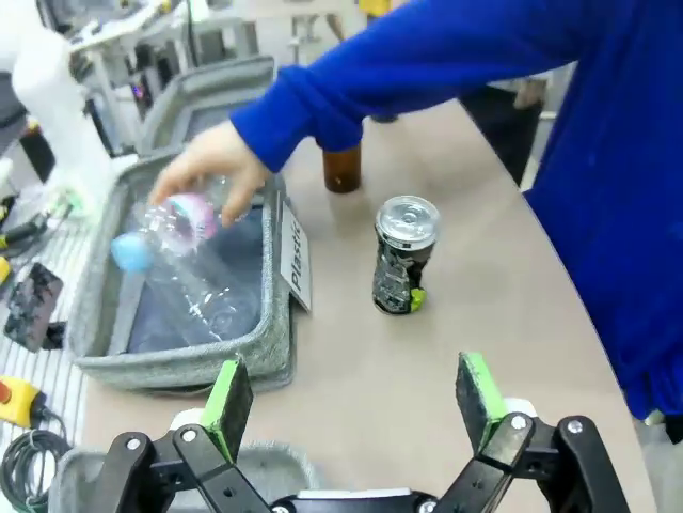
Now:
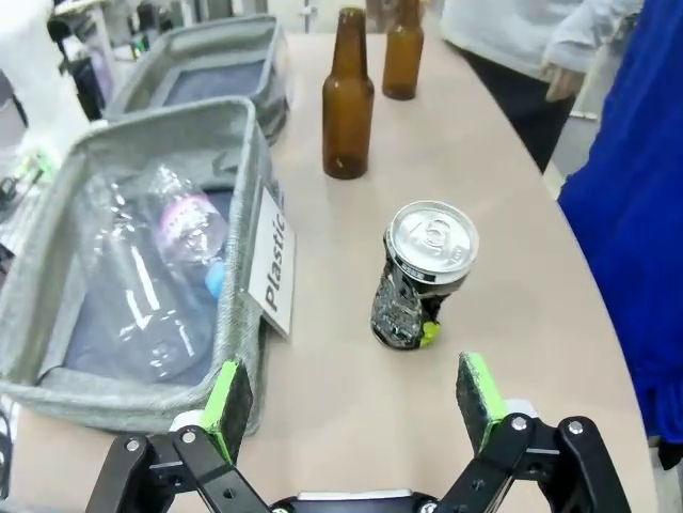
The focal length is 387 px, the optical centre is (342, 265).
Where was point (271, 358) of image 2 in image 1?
[298, 326]
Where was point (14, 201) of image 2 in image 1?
[46, 234]
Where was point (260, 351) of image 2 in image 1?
[290, 320]
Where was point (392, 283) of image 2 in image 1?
[384, 260]
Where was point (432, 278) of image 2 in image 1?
[409, 245]
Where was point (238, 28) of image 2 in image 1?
[240, 69]
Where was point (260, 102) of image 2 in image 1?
hidden
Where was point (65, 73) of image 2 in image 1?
[88, 115]
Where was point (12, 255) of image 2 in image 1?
[56, 278]
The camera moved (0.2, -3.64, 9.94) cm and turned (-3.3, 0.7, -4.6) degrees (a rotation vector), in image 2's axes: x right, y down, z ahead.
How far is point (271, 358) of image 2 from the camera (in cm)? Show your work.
In image 1: (298, 326)
Lens distortion: small
Corrected for the turn = (298, 326) rotated by (3.3, -0.7, 4.6) degrees = (290, 300)
Disparity in y = 300 - 358 = -58 px
Pixels from centre = 300 - 265 = 35 px
Depth = (focal length × move down - pixels from centre × move ahead) / disparity = (387 × (-3.64) - 35 × 9.94) / (-58) = (-1408.68 - 347.9) / (-58) = -1756.58 / (-58) = 30.3 cm
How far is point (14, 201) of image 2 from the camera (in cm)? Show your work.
In image 1: (46, 234)
Lens distortion: too large to triangulate
Depth ≈ 56.2 cm
